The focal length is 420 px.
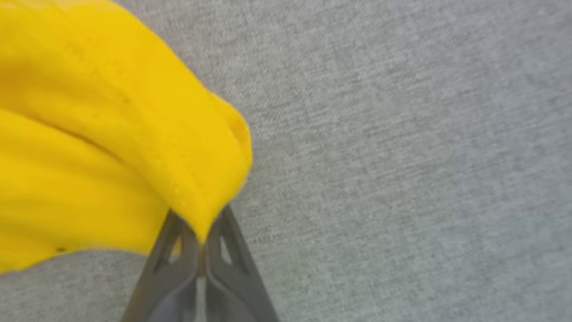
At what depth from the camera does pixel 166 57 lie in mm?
105

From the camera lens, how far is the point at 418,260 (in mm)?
118

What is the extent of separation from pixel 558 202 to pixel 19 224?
14.1 cm

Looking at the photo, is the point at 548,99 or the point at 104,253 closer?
the point at 104,253

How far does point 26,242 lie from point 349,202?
0.287 feet

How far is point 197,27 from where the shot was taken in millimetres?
116

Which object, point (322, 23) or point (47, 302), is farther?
point (322, 23)

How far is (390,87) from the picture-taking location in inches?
4.81

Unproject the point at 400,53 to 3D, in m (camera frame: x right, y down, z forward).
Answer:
(0.030, -0.029, 0.124)

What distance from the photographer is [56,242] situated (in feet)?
0.334

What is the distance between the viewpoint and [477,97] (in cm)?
12.5

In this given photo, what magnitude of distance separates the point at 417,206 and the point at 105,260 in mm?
83

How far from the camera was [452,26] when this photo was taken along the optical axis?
0.417 ft

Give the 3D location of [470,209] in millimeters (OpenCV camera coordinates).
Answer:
(47, 13, 122)

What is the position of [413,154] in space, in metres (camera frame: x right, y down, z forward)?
(0.033, -0.002, 0.121)

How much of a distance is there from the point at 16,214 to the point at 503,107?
5.21 inches

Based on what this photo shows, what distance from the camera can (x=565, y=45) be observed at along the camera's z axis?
131 mm

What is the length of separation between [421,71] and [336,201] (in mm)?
42

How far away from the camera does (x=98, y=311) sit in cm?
10.3

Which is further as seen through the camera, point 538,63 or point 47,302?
point 538,63

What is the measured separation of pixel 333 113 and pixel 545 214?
0.195 ft
